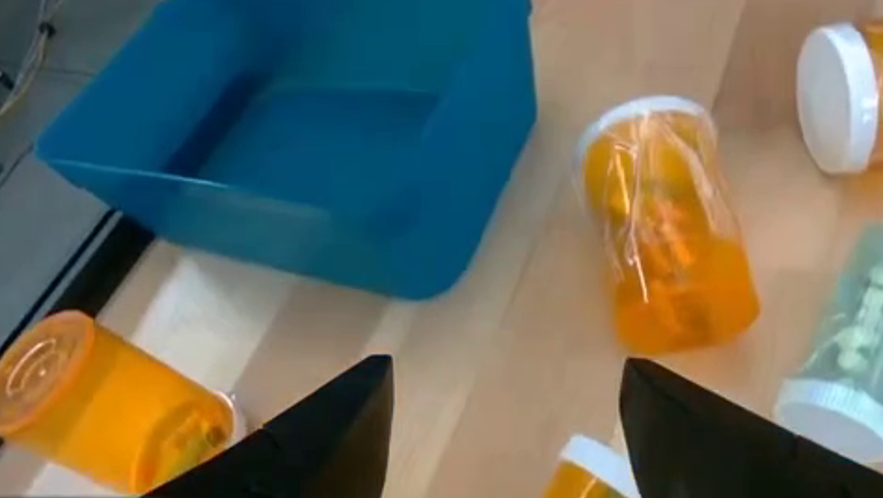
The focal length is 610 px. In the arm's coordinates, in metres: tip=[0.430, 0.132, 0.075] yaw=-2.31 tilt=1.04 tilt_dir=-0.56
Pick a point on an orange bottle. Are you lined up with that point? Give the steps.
Orange bottle: pixel (684, 295)
Where the gripper would land if it went straight down: (552, 469)
Offset right in the image ≈ 0.040 m
Offset up in the image ≈ 0.046 m
Image right, in the arm's axes = (cos(yaw), sin(yaw)) = (cos(-2.31), sin(-2.31)) = (-0.674, -0.739)
Image up, in the arm's axes = (-sin(yaw), cos(yaw)) = (0.739, -0.674)
Move = offset right × image right + offset up × image up = 0.040 × (-0.674, -0.739) + 0.046 × (0.739, -0.674) = (0.007, -0.061) m
Target = tip + move = (0.430, 0.132) + (0.007, -0.061) = (0.437, 0.071) m
Length of the move = √(0.007² + (-0.061)²) = 0.061 m
Lined up (within 0.02 m)? 0.061 ≥ 0.02, so no
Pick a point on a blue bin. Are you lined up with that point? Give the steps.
Blue bin: pixel (298, 125)
Where the gripper would land if it went straight down: (552, 469)
Offset right in the image ≈ -0.115 m
Offset up in the image ≈ 0.204 m
Image right, in the arm's axes = (cos(yaw), sin(yaw)) = (cos(-2.31), sin(-2.31)) = (-0.674, -0.739)
Image up, in the arm's axes = (-sin(yaw), cos(yaw)) = (0.739, -0.674)
Move = offset right × image right + offset up × image up = -0.115 × (-0.674, -0.739) + 0.204 × (0.739, -0.674) = (0.228, -0.053) m
Target = tip + move = (0.430, 0.132) + (0.228, -0.053) = (0.658, 0.079) m
Length of the move = √(0.228² + (-0.053)²) = 0.234 m
Lined up (within 0.02 m)? 0.234 ≥ 0.02, so no
